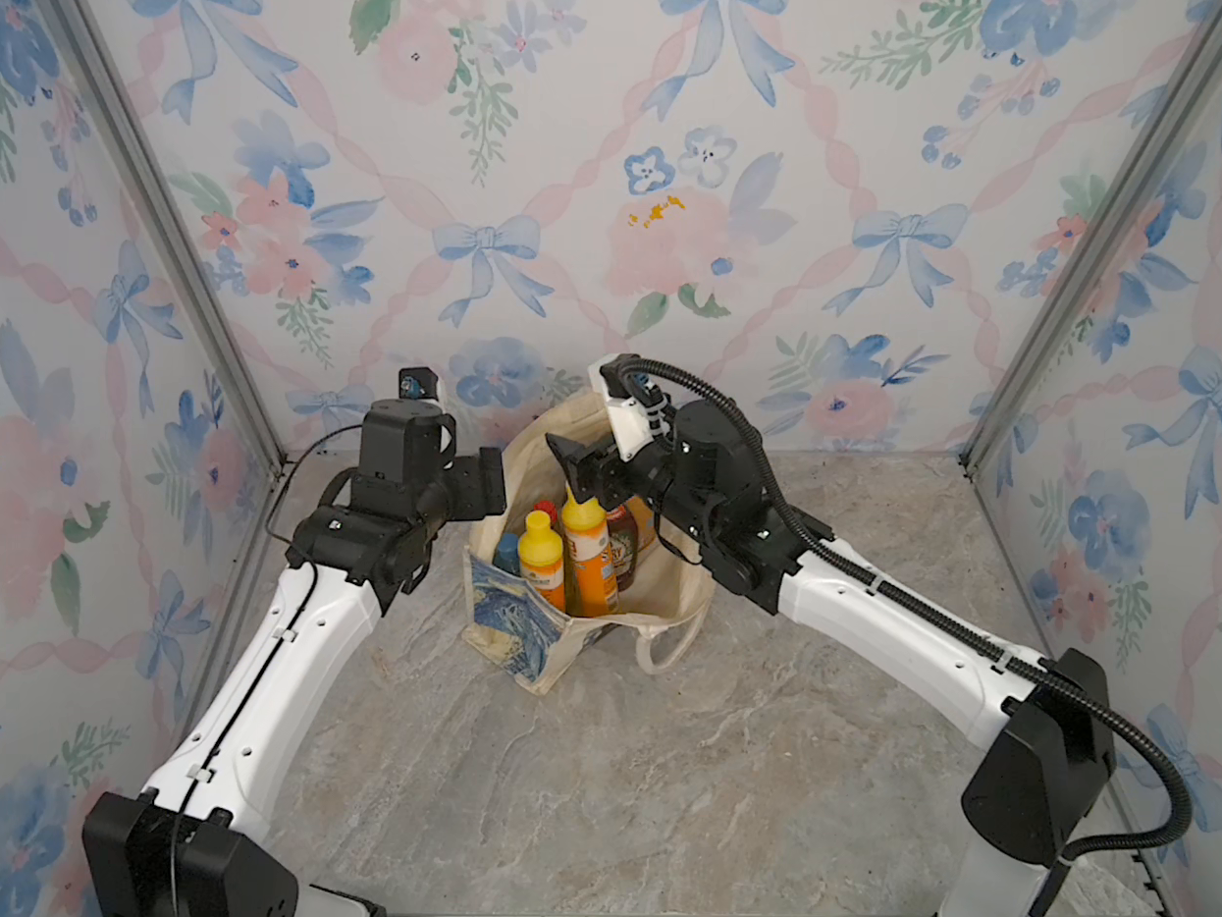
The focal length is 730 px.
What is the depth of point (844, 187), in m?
0.932
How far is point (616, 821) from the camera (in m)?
0.863
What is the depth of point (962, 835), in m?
0.855
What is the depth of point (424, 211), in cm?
95.1
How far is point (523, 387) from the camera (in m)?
1.177
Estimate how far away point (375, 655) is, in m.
1.004
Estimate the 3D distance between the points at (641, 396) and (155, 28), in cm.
68.3
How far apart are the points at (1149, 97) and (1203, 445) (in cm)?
40.4
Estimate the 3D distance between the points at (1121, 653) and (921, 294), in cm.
54.8
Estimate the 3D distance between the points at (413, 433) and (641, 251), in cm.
56.3
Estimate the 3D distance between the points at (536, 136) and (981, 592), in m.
0.873
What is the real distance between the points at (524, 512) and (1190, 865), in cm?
85.9
